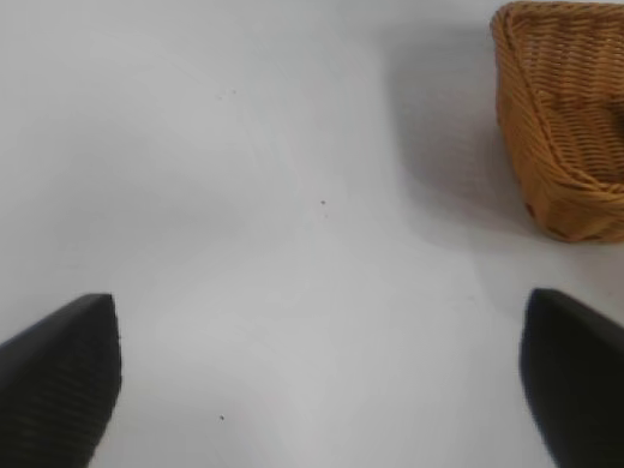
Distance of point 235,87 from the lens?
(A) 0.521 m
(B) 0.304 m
(A)
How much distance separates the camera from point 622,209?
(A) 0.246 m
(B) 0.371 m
(B)
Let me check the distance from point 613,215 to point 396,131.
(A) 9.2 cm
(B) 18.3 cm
(B)
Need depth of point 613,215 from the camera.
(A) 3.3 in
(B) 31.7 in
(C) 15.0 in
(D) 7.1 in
(C)
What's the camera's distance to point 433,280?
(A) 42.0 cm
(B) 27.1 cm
(A)
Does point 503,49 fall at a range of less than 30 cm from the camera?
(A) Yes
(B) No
(B)
